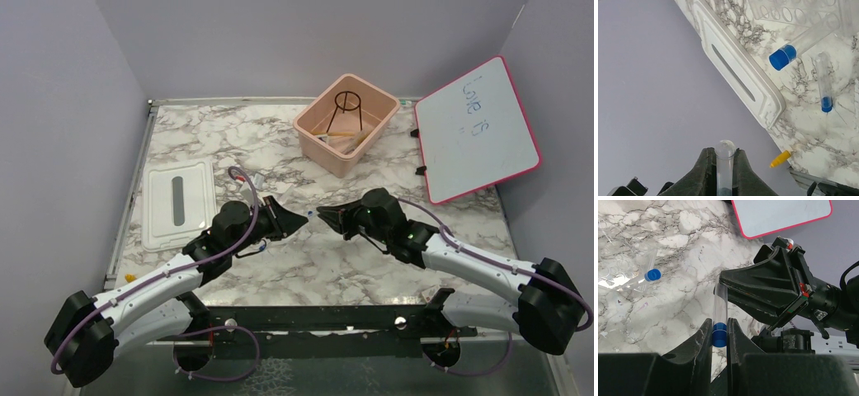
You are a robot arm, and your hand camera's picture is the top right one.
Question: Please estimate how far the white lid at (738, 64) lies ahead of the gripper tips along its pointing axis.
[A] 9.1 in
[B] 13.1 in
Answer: B

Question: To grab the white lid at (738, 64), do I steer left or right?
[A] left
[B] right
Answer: B

